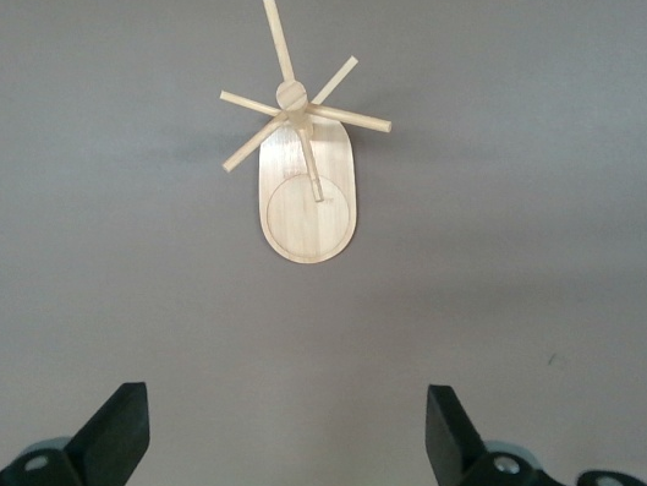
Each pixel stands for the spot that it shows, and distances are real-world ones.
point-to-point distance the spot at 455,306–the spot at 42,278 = 618 millimeters
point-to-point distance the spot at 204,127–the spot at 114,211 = 181 millimeters
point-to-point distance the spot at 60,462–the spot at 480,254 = 658 millimeters
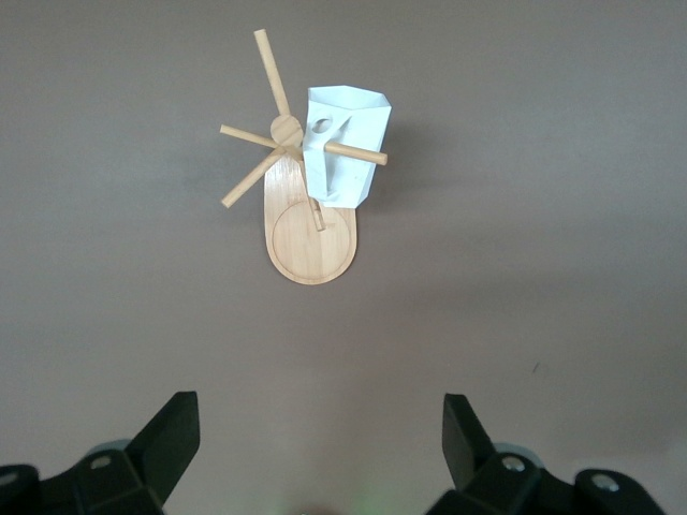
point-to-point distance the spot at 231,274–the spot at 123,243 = 170 millimeters
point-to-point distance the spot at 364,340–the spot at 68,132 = 546 millimeters
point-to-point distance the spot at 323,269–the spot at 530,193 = 341 millimeters
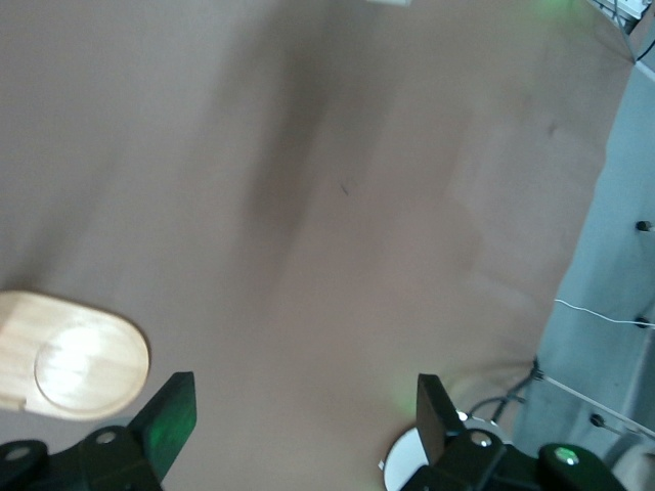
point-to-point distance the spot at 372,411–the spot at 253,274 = 311 millimeters
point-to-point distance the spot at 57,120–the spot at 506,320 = 786 millimeters
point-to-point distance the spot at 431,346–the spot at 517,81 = 515 millimeters
